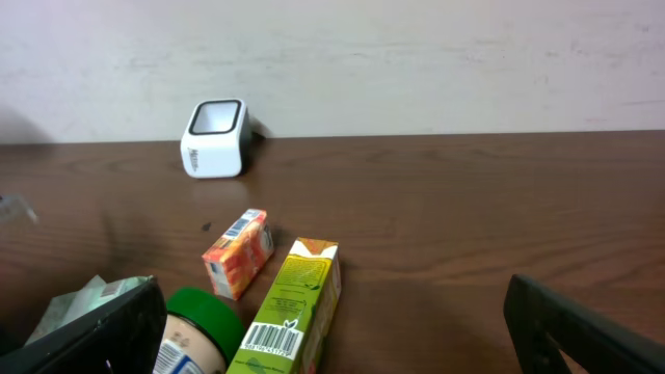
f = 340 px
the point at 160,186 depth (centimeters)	50
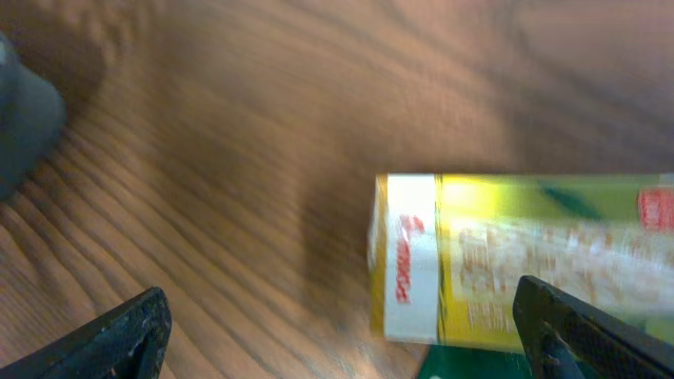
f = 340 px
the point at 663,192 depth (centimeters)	11
